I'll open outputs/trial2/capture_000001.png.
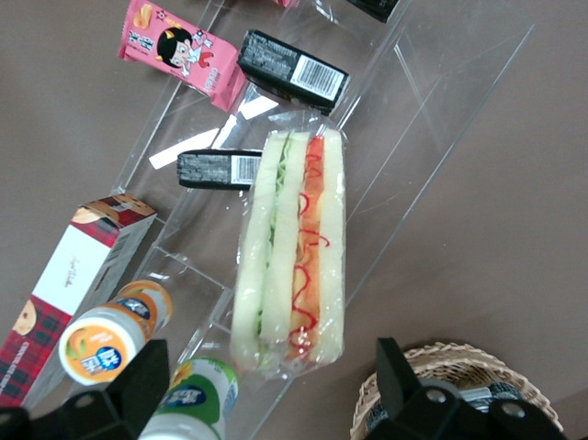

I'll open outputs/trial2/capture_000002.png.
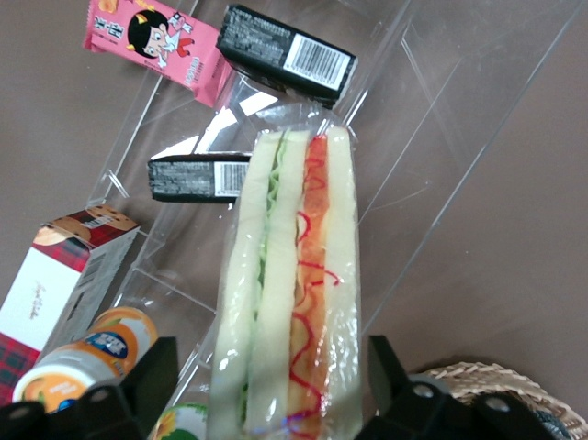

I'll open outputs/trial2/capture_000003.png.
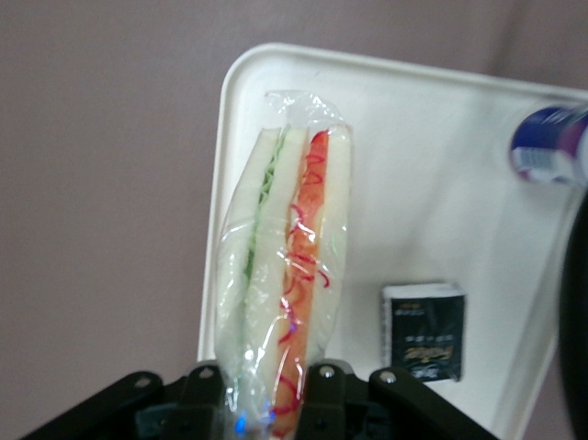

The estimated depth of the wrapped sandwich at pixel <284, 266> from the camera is 0.130 m.
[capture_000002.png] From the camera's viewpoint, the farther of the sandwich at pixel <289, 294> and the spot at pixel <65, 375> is the spot at pixel <65, 375>.
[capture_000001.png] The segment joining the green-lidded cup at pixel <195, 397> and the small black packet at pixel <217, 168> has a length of 0.152 m.
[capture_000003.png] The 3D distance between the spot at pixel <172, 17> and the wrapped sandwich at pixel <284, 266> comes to 0.191 m.
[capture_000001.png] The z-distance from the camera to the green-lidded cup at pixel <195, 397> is 0.221 m.
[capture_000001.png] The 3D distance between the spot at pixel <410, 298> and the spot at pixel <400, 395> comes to 0.323 m.
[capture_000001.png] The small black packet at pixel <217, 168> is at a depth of 0.250 m.
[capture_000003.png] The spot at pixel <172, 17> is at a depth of 0.224 m.
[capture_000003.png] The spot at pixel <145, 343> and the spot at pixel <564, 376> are 0.276 m apart.
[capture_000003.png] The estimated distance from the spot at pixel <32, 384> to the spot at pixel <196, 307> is 0.159 m.
